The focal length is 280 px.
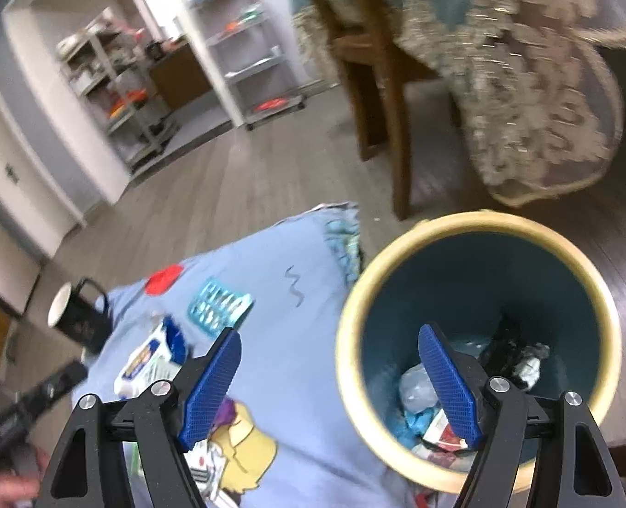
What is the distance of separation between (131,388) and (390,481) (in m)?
0.29

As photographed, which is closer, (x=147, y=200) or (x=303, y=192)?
(x=303, y=192)

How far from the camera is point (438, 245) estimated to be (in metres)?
0.27

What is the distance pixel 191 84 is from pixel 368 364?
3.61m

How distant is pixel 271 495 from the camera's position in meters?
0.18

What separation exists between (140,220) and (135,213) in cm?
16.8

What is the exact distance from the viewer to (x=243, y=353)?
29.3 cm

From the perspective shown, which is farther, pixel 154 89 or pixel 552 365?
pixel 154 89

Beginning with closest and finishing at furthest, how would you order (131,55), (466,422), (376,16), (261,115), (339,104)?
(466,422) < (376,16) < (339,104) < (261,115) < (131,55)

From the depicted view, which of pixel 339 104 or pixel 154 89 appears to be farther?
pixel 154 89

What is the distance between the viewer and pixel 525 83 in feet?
0.45

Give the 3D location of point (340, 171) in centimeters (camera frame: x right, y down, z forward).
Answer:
(8.3, -26.0, 86.4)

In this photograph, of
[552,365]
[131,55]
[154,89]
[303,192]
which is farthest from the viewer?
[154,89]

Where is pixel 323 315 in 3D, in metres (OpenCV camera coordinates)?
(0.010, 0.063, 0.285)

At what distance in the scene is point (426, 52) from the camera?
0.825 ft

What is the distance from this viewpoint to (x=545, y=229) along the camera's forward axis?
21.2 cm

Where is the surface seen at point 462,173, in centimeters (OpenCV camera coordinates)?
(40.6, -22.4, 68.0)

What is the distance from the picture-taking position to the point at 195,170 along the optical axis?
1.35m

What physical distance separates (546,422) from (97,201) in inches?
96.49

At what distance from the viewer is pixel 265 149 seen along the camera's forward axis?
3.845ft

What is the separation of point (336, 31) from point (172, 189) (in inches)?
43.79

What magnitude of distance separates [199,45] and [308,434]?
1.72 meters

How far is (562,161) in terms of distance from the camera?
15.8cm
